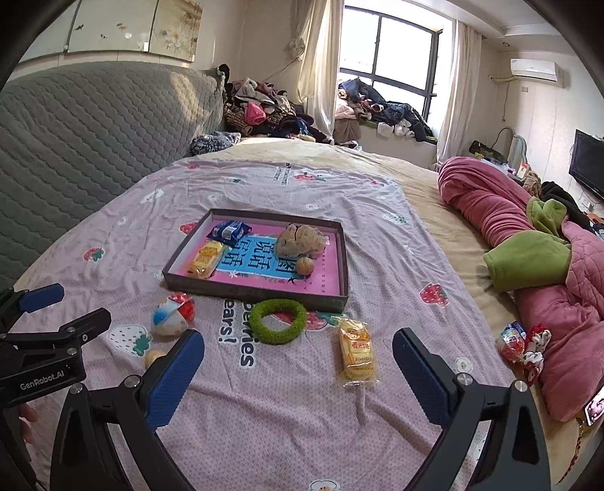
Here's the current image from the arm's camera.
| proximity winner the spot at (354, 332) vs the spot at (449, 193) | The spot at (354, 332). |
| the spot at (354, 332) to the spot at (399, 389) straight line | 9.7 cm. |
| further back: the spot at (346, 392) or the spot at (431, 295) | The spot at (431, 295). |
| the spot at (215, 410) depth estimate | 20.0 cm. |
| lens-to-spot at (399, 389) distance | 23.8 cm. |
